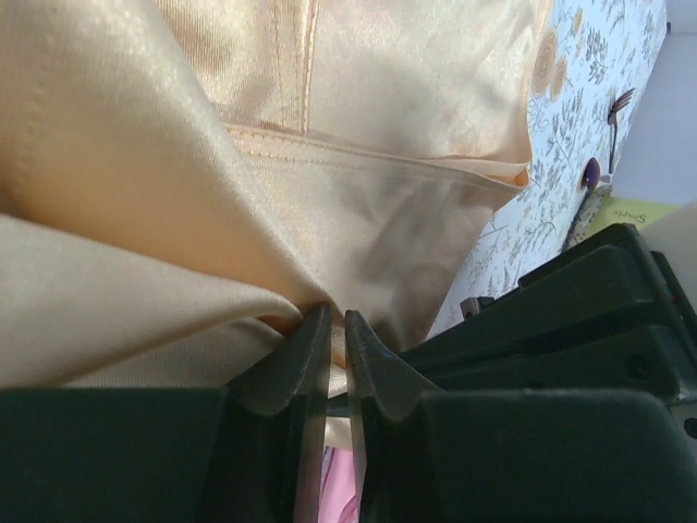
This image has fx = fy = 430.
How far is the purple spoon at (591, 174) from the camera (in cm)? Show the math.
Actual span ≈ 3.3 cm
Opposite edges: (587, 188), (596, 160)
Span in the image = √((596 - 587)² + (188 - 160)²) = 29 px
Depth = focal length · actual span / span in the image = 430 · 3.3 / 29 = 48.9 cm
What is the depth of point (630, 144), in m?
0.69
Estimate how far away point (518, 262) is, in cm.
38.6
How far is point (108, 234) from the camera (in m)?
0.09
